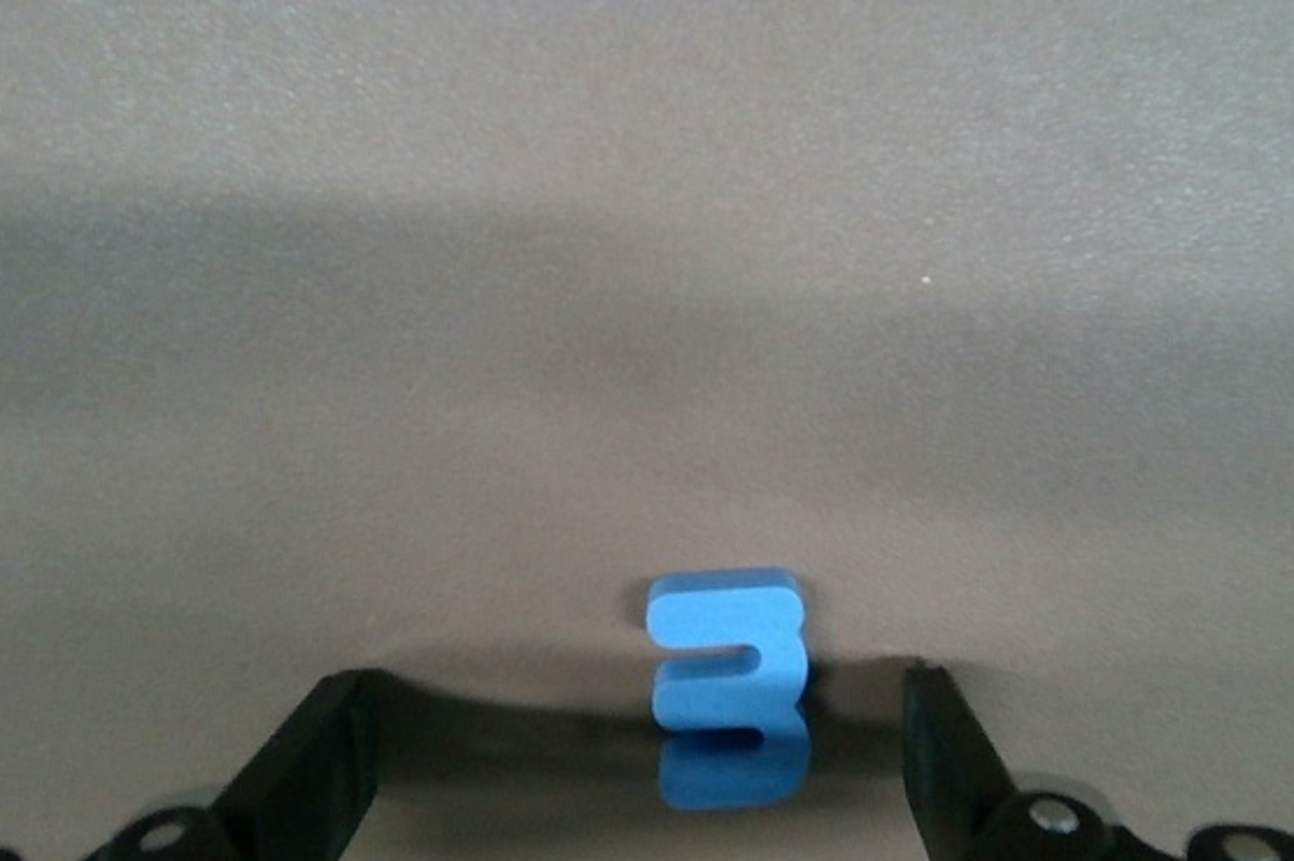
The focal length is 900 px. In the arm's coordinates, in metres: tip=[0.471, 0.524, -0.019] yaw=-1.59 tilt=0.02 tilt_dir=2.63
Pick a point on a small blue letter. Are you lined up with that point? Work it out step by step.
Small blue letter: pixel (734, 662)
Going straight down, the gripper lands at: (639, 682)
Offset right in the picture ≈ 0.017 m
Offset up in the picture ≈ 0.013 m
Picture right, in the arm's axes = (cos(yaw), sin(yaw)) = (cos(-1.59), sin(-1.59)) = (-0.019, -1.000)
Picture up, in the arm's axes = (-sin(yaw), cos(yaw)) = (1.000, -0.019)
Move = offset right × picture right + offset up × picture up = 0.017 × (-0.019, -1.000) + 0.013 × (1.000, -0.019) = (0.013, -0.017) m
New position = tip + move = (0.471, 0.524) + (0.013, -0.017) = (0.484, 0.507) m
Length of the move = √(0.013² + (-0.017)²) = 0.021 m
Lined up (within 0.02 m)? 0.021 ≥ 0.02, so no
